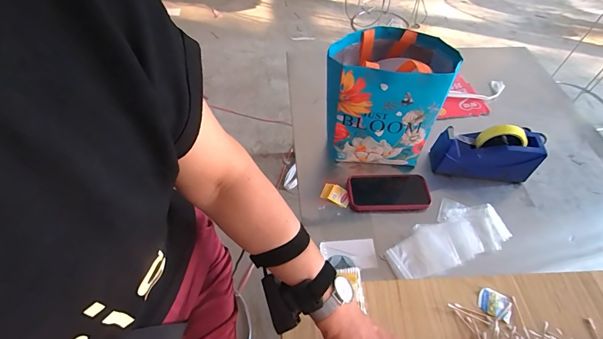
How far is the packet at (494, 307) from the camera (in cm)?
52.0
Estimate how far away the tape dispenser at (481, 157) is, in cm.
71.2
